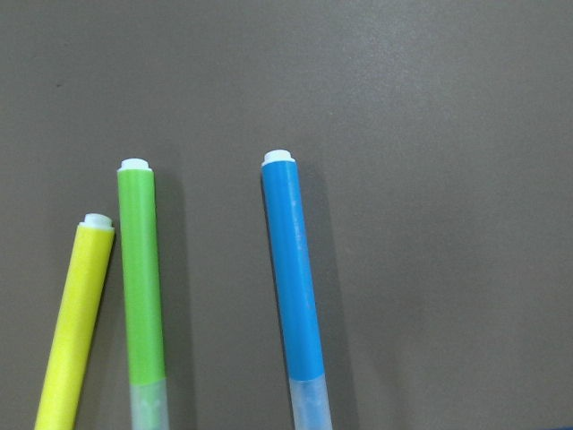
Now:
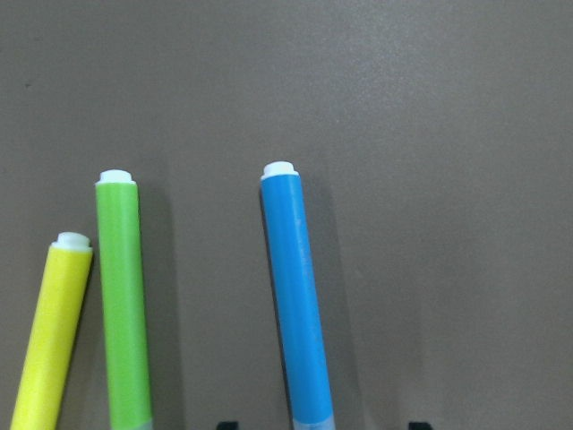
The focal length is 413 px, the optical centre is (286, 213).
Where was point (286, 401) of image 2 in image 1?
[284, 364]
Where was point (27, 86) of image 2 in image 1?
[57, 86]
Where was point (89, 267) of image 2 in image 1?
[111, 245]
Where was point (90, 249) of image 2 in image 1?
[113, 229]
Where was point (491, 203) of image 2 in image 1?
[471, 187]
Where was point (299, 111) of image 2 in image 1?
[296, 105]
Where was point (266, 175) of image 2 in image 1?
[266, 161]
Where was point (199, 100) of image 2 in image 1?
[207, 97]
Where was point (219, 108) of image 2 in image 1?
[225, 104]
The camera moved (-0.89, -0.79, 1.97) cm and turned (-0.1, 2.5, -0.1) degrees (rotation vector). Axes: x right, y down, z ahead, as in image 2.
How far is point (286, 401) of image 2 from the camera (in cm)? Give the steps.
Same point in image 1: (284, 364)
Lens distortion: small
Corrected for the turn = (284, 364) rotated by (0.1, -2.5, 0.1) degrees = (266, 363)
Parallax in y = 363 - 401 = -38 px
Pixels from centre = 363 - 213 = 150 px
Depth = (focal length × move down - pixels from centre × move ahead) / parallax = (413 × (-0.79) - 150 × 1.97) / (-38) = (-326.27 - 295.5) / (-38) = -621.77 / (-38) = 16.4 cm
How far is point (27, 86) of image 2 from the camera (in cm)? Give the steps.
Same point in image 1: (57, 86)
Lens distortion: small
Corrected for the turn = (57, 86) rotated by (0.1, -2.5, 0.1) degrees = (33, 81)
Parallax in x = 33 - 27 = 6 px, too small to triangulate
Estimated depth ≈ 18.0 cm
